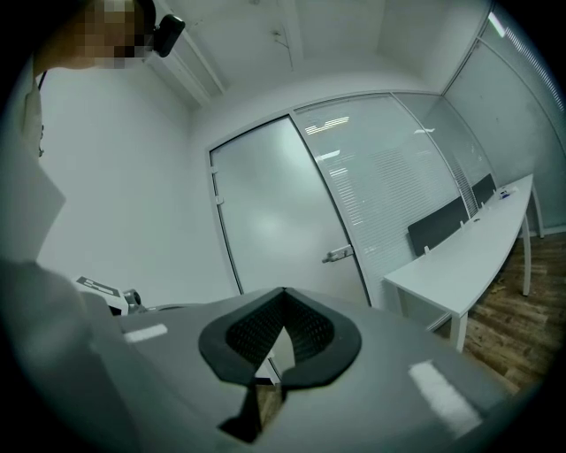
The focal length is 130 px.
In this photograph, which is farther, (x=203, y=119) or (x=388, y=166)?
(x=203, y=119)

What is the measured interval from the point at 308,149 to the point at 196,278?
135.0 centimetres

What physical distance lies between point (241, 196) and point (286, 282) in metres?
0.736

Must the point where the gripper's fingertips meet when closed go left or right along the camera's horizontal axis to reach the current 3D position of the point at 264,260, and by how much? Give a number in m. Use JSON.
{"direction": "left", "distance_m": 0.132}

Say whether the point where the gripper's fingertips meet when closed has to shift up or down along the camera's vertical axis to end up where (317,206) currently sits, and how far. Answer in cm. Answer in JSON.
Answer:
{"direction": "up", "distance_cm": 17.4}

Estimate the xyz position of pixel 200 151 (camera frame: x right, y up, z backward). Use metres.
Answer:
(-0.907, 0.779, -1.197)

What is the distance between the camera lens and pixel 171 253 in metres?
0.751

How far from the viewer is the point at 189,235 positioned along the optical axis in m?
0.983

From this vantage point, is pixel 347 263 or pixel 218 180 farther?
pixel 218 180

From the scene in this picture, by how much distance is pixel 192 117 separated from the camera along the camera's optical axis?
138.5cm

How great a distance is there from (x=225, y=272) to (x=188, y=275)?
29.2 centimetres

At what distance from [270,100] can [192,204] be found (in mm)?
1366

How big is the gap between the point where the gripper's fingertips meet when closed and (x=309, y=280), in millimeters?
832

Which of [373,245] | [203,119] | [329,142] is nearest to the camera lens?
[373,245]

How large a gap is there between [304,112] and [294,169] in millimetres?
640

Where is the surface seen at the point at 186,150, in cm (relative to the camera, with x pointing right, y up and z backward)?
(-113.2, 84.3, -122.0)

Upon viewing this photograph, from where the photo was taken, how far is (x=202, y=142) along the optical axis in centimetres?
121.7

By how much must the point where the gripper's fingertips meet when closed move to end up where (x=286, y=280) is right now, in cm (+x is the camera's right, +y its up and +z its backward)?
(1.9, -34.0, -77.1)

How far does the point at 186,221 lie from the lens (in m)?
1.002

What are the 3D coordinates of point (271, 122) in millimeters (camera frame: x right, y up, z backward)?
(-129, 983, -1108)

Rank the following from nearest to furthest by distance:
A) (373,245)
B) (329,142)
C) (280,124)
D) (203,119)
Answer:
(373,245) → (329,142) → (280,124) → (203,119)

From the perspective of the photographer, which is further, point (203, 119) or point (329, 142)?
point (203, 119)

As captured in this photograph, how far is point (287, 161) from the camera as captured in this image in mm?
1007

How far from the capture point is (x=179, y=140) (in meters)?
1.119

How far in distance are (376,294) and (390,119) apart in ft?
4.990

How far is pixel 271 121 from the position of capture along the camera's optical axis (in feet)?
3.636

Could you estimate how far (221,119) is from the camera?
4.021 feet
